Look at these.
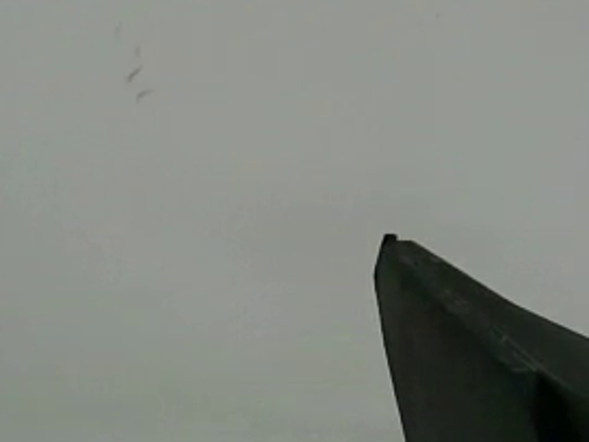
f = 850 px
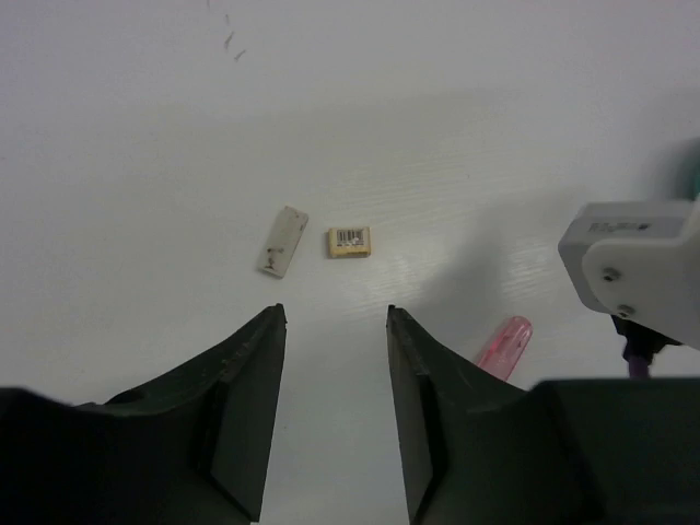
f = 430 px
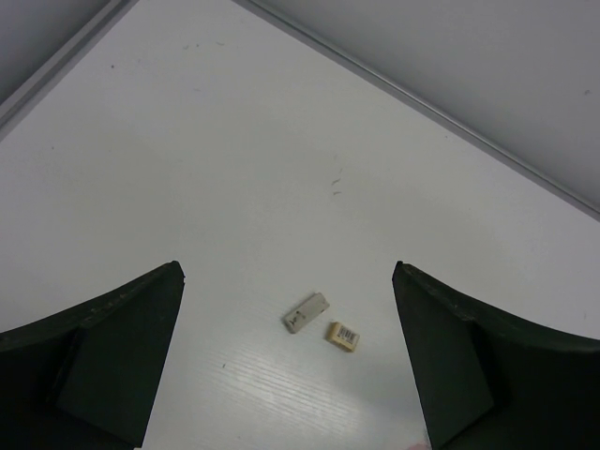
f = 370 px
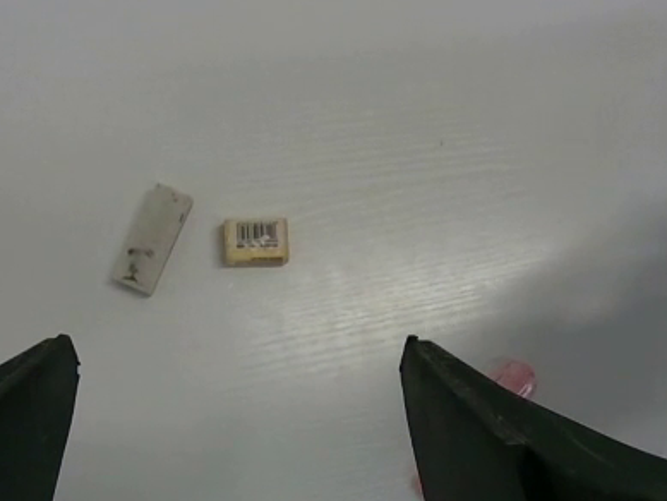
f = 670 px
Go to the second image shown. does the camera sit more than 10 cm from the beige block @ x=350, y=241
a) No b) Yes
b

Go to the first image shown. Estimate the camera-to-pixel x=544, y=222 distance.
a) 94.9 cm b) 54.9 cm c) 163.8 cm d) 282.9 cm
b

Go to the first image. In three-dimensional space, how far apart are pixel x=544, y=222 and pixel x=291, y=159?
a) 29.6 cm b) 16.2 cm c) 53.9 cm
b

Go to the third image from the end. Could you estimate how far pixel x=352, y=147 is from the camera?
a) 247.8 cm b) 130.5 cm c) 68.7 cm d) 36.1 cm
d

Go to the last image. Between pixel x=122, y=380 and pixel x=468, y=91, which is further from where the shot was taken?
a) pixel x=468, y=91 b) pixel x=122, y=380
a

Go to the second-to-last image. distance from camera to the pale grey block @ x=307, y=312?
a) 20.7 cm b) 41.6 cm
b

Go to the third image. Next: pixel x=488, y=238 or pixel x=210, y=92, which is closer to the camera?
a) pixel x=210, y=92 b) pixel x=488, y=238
a

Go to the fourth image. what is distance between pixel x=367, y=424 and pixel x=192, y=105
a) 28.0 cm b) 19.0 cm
b

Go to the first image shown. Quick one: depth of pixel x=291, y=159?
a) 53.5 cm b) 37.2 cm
a

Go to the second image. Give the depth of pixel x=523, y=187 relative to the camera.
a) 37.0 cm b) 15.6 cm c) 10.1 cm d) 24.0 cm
a

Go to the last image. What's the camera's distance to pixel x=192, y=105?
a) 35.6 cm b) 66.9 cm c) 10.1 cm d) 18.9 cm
a

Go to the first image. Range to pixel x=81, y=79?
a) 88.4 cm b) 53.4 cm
b

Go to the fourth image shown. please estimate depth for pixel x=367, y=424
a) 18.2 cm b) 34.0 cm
b

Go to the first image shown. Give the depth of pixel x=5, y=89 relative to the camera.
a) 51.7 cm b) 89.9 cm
a

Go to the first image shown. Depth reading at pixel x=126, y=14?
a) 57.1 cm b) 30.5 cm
a

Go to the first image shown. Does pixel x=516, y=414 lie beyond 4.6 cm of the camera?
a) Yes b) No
a

